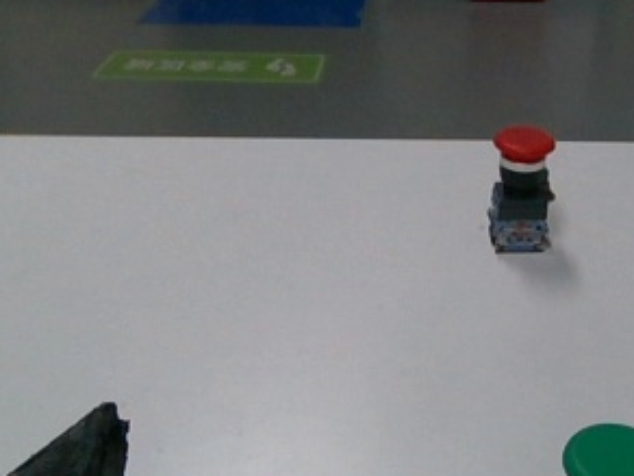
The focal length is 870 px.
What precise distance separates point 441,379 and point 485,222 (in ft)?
0.541

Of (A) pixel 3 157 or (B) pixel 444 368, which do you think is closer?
(B) pixel 444 368

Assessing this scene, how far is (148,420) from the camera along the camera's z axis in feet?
1.433

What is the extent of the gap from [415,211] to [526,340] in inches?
6.01

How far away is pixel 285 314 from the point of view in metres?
0.506

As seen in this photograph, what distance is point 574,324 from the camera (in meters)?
0.483

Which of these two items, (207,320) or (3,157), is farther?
(3,157)

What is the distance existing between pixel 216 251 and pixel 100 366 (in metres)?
0.124

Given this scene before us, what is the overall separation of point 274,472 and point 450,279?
7.15 inches

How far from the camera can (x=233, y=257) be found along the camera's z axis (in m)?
0.562

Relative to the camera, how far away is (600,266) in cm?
53.1

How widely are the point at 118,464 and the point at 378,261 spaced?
0.450 metres

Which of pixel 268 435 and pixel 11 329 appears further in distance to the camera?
pixel 11 329

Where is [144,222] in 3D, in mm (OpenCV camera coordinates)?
(-117, -10, 606)

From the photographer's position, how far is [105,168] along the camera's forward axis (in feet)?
2.226

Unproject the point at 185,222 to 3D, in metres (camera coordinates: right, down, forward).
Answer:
(-0.088, -0.010, 0.603)

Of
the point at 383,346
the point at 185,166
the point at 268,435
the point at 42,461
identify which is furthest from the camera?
the point at 185,166

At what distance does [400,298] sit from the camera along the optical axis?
0.514 m

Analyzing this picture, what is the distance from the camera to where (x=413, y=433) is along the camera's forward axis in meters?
0.417

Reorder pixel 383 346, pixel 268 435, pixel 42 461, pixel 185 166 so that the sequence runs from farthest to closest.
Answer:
1. pixel 185 166
2. pixel 383 346
3. pixel 268 435
4. pixel 42 461

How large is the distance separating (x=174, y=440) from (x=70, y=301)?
0.478 ft

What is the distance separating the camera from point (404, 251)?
21.98 inches

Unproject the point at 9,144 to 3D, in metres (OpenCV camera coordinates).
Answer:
(-0.245, -0.075, 0.719)
